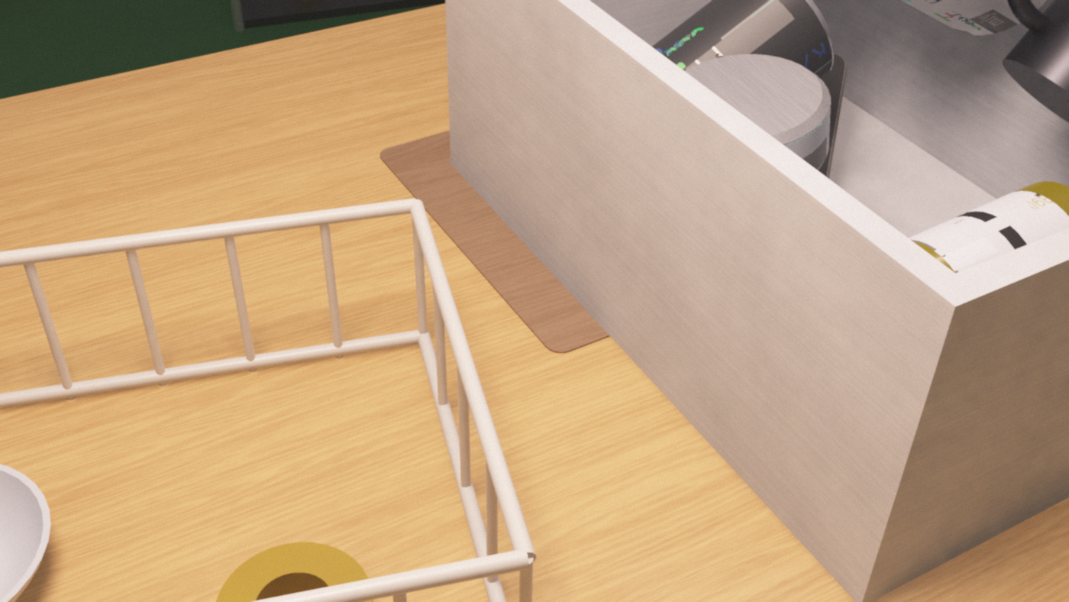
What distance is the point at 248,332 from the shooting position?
1.999 feet

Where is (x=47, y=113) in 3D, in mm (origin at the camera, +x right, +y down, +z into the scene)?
(-339, -130, 825)

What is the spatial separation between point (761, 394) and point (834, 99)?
0.287 m

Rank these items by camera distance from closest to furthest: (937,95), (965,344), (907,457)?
1. (965,344)
2. (907,457)
3. (937,95)

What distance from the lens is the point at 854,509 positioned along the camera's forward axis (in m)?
0.498

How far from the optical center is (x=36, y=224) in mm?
724

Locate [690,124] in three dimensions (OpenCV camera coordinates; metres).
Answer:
(0.068, -0.077, 0.518)

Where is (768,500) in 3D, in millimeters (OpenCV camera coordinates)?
(110, 93, 556)

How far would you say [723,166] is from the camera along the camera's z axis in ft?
1.657

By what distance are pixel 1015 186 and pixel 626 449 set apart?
0.330m

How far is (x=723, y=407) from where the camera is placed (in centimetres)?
56.7

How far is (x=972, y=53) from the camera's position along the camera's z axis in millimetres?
737

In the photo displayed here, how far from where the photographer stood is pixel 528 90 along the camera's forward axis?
0.648 meters

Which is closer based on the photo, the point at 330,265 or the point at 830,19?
the point at 330,265

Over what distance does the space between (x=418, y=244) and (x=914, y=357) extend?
263 mm

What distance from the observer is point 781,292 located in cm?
49.6

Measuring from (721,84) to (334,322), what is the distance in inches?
9.18

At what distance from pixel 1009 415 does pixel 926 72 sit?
360 mm

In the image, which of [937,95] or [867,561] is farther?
[937,95]

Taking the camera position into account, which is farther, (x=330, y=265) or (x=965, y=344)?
(x=330, y=265)

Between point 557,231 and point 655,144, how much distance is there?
134mm

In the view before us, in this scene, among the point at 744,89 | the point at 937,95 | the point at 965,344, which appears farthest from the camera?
the point at 937,95

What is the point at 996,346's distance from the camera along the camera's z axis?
440mm
